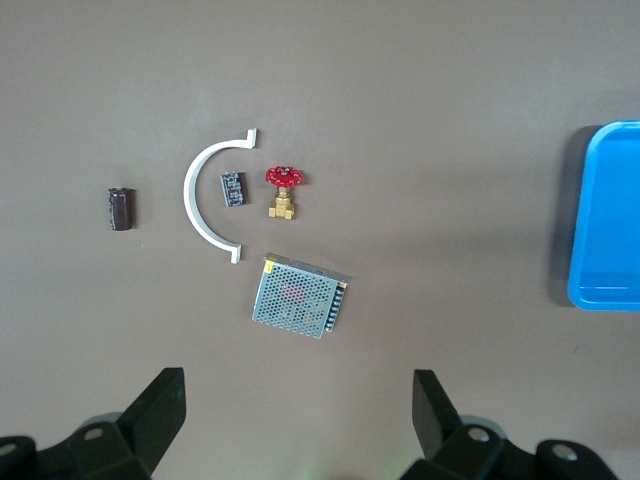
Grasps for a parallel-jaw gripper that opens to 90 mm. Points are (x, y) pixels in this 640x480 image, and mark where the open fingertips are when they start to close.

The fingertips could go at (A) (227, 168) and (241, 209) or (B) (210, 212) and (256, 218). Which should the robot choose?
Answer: A

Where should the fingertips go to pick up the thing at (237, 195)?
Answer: [[221, 191], [251, 186]]

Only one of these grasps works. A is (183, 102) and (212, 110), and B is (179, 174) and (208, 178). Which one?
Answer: B

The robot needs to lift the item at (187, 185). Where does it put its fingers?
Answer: [[181, 185], [201, 189]]

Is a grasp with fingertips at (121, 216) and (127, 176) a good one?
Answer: No

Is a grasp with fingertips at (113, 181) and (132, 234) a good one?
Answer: Yes

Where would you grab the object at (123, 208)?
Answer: [[107, 211], [140, 205]]

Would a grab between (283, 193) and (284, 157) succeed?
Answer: Yes

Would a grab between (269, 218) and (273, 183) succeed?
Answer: No

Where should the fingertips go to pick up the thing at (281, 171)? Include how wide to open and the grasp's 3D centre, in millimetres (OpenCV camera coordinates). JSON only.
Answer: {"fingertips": [[284, 191], [288, 160]], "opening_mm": 45, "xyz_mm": [-52, -98, 557]}

